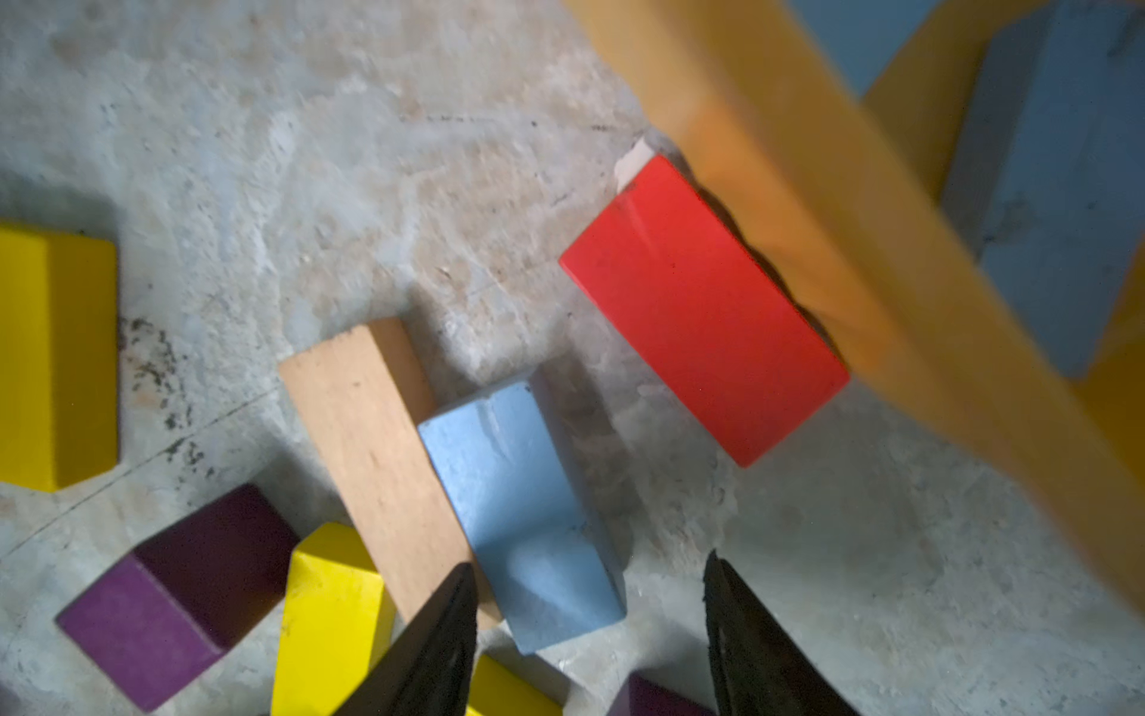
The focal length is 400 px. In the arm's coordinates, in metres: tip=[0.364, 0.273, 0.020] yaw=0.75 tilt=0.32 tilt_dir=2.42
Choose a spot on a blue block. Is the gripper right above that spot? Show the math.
Blue block: at (498, 446)
Where the gripper would land: (585, 583)
Offset right in the picture: about -0.020 m
Offset up in the picture: about 0.032 m
Picture right, in the arm's axes = (cos(yaw), sin(yaw)) = (cos(0.75), sin(0.75)) = (0.732, 0.682)
Picture up, in the arm's axes = (-sin(yaw), cos(yaw)) = (-0.682, 0.732)
Move = offset right * picture right + offset up * picture up = -0.020 * (0.732, 0.682) + 0.032 * (-0.682, 0.732) = (-0.036, 0.010) m
Target = tip + move = (0.364, 0.273) + (-0.036, 0.010) = (0.328, 0.283) m
Distance to move = sqrt((-0.036)^2 + 0.010^2) = 0.037 m
Lined up (within 0.02 m)? 0.037 >= 0.02, so no
